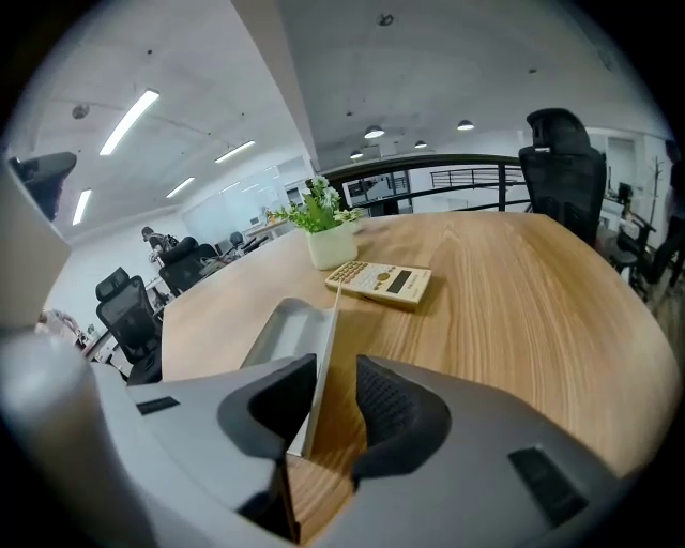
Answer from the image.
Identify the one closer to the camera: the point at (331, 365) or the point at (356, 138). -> point at (331, 365)
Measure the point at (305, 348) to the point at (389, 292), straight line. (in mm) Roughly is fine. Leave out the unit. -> 115
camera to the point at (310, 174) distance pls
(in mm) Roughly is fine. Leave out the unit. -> 4566
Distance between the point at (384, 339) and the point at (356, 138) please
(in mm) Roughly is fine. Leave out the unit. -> 7205
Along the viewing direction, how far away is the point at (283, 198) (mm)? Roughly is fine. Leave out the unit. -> 4648
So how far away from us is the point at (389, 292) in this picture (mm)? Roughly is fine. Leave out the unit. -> 188
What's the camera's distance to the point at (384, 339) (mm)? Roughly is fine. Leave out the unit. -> 151
